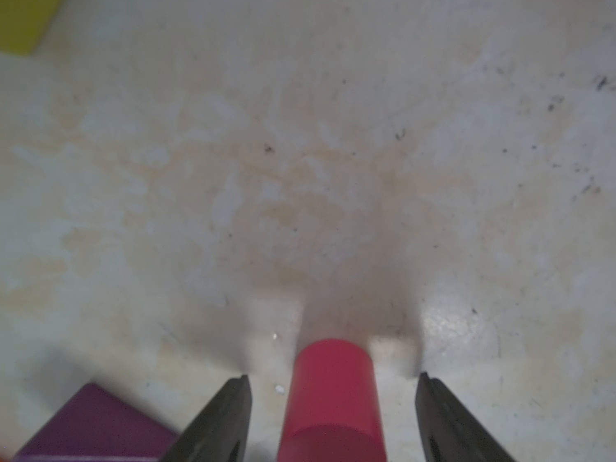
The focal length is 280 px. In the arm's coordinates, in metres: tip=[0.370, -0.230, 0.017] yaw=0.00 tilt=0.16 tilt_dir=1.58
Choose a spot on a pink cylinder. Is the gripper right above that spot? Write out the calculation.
Pink cylinder: at (333, 399)
Spot straight below the gripper: (325, 376)
Offset right in the image ≈ 0.002 m
Offset up in the image ≈ 0.018 m (as if seen from straight overhead; perspective puts the point's pixel below the landing spot)
Image right, in the arm's axes = (cos(yaw), sin(yaw)) = (cos(0.00), sin(0.00)) = (1.000, 0.000)
Image up, in the arm's axes = (-sin(yaw), cos(yaw)) = (0.000, 1.000)
Move = offset right × image right + offset up × image up = 0.002 × (1.000, 0.000) + 0.018 × (0.000, 1.000) = (0.002, 0.018) m
Goal = tip + move = (0.370, -0.230) + (0.002, 0.018) = (0.372, -0.212) m
Length of the move = √(0.002² + 0.018²) = 0.018 m
Lined up (within 0.02 m)? 0.018 < 0.02, so yes
